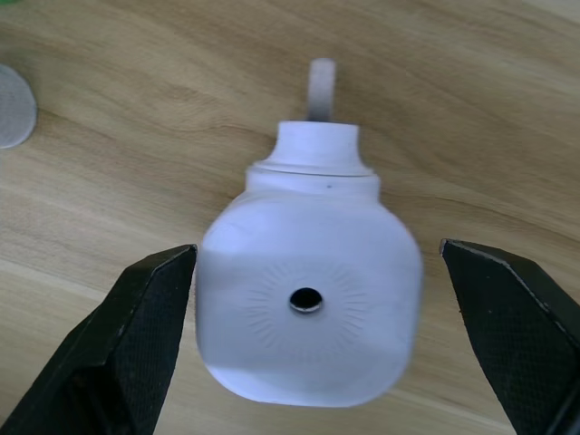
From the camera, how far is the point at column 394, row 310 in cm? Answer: 8.6 centimetres
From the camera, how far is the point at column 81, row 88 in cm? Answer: 11.1 centimetres
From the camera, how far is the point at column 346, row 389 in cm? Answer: 8.8 centimetres
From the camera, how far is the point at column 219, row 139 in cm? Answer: 11.5 centimetres
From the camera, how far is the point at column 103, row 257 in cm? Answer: 12.5 centimetres
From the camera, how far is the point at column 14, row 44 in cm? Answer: 10.7 centimetres
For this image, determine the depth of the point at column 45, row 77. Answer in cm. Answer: 11.0 centimetres
